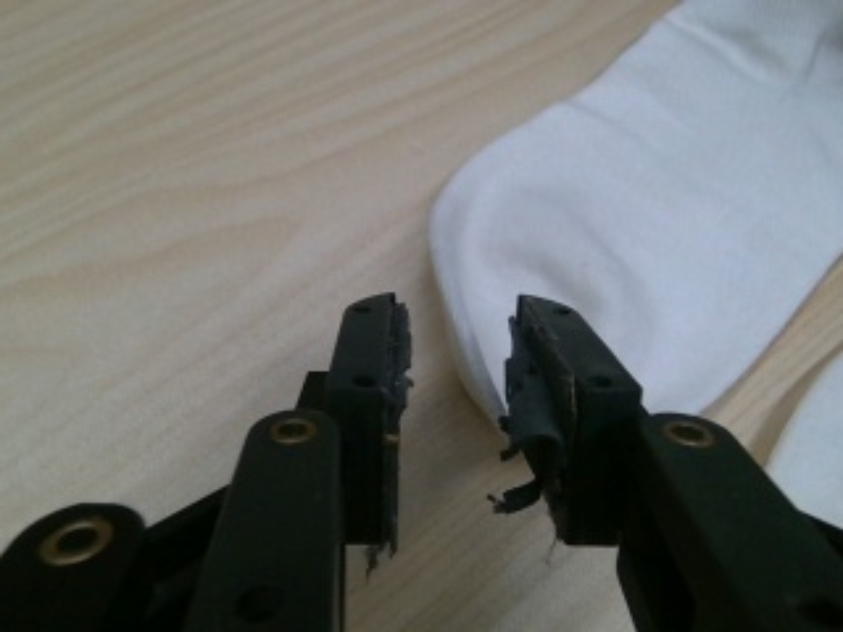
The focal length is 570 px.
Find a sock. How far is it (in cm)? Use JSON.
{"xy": [665, 206], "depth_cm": 14.5}
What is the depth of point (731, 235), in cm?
14.2
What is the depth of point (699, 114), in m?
0.165
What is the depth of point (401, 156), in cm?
15.3
